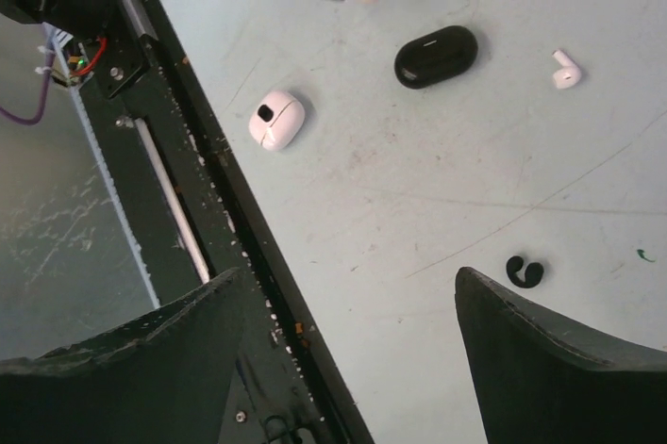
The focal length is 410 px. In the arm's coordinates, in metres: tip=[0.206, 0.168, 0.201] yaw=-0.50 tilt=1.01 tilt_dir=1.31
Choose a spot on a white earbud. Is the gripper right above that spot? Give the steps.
White earbud: at (569, 74)
Spot straight below the gripper: (437, 267)
Offset right in the image ≈ 0.102 m
Offset up in the image ≈ 0.140 m
Image right, in the arm's axes = (cos(yaw), sin(yaw)) = (cos(-0.50), sin(-0.50)) = (0.878, -0.479)
Image up, in the arm's axes = (-sin(yaw), cos(yaw)) = (0.479, 0.878)
Move = offset right × image right + offset up × image up = 0.102 × (0.878, -0.479) + 0.140 × (0.479, 0.878) = (0.157, 0.074) m
New position = tip + move = (0.206, 0.168) + (0.157, 0.074) = (0.363, 0.242) m
Distance to move = √(0.157² + 0.074²) = 0.174 m
Lined up (within 0.02 m)? 0.174 ≥ 0.02, so no
